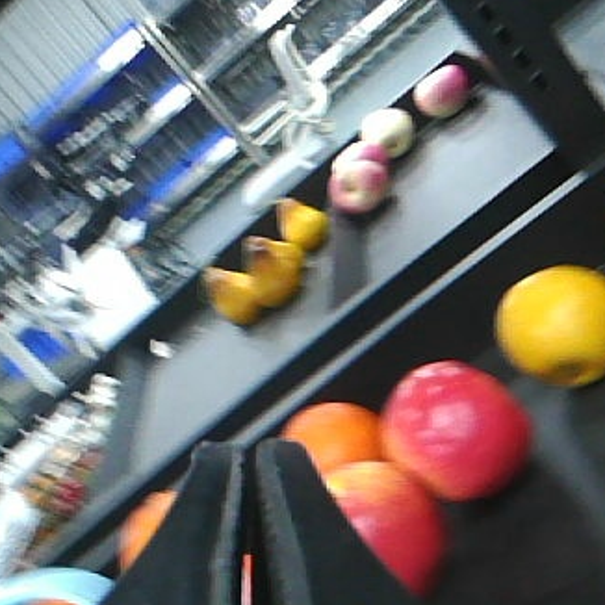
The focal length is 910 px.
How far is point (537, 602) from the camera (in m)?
0.53
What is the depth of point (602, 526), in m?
0.54
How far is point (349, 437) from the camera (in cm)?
70.9
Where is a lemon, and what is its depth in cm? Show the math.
Location: (563, 320)
Edges: (562, 266), (562, 385)
Apparent span = 385 - 266 = 119 px
True span ~ 8.4 cm
Distance from the camera = focal length * true span / apparent span = 910 * 8.4 / 119 = 64.2 cm
